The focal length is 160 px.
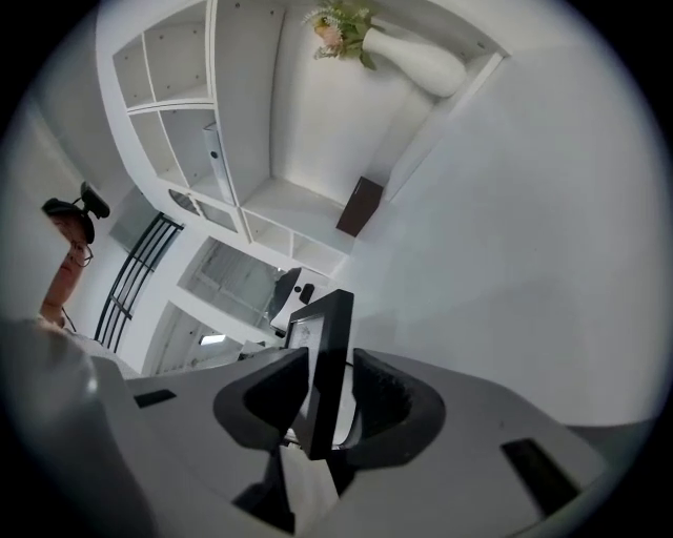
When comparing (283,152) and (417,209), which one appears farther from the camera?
(283,152)

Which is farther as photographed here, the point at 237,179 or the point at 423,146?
the point at 237,179

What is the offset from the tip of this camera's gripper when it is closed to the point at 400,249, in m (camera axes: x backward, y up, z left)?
(-0.130, 0.087, -0.111)

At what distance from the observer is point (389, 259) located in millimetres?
260

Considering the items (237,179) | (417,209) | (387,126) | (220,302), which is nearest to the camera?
(417,209)

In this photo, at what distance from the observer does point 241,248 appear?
1.718 m

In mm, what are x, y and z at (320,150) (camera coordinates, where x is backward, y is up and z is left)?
(-519, 458, 52)

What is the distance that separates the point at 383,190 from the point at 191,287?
108.15 inches

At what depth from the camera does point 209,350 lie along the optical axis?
8.970ft

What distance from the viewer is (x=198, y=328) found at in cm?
251.6

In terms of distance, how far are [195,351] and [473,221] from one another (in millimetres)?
4274

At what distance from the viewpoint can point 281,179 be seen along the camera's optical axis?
69.1 centimetres

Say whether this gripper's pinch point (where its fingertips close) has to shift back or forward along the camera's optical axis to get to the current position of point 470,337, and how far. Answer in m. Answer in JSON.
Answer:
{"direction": "back", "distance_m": 0.024}

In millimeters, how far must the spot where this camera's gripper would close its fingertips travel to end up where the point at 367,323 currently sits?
151

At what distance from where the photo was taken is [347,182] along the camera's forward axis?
608mm

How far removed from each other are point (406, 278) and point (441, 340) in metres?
0.096

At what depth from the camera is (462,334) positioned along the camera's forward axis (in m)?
0.089

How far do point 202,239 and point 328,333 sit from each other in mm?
2453

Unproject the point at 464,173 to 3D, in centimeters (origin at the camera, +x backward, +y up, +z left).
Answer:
(-13.7, 11.4, -15.2)

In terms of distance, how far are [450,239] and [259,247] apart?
159.5 cm

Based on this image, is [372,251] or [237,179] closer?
[372,251]

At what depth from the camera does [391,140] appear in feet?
1.302

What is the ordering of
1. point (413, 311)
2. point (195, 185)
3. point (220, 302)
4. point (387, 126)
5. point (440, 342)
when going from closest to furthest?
point (440, 342) < point (413, 311) < point (387, 126) < point (195, 185) < point (220, 302)

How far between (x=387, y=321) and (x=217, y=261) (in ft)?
9.508

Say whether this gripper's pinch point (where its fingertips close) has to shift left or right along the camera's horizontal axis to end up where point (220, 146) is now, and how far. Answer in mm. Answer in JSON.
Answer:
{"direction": "left", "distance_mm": 327}

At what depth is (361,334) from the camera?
24.4cm

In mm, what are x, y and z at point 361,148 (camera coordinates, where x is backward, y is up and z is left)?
(-466, 424, -95)
